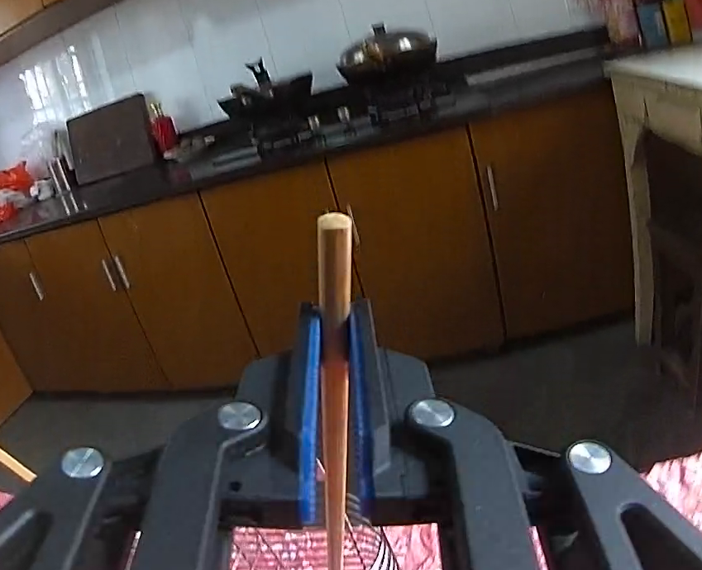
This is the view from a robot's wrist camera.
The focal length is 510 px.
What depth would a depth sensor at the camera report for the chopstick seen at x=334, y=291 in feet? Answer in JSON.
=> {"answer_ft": 0.4}
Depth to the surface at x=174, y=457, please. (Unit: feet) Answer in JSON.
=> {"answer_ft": 0.2}
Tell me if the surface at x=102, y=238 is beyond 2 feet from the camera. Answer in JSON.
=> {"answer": true}
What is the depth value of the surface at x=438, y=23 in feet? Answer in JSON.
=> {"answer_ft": 5.2}
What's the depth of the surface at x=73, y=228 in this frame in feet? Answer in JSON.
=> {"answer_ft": 4.8}
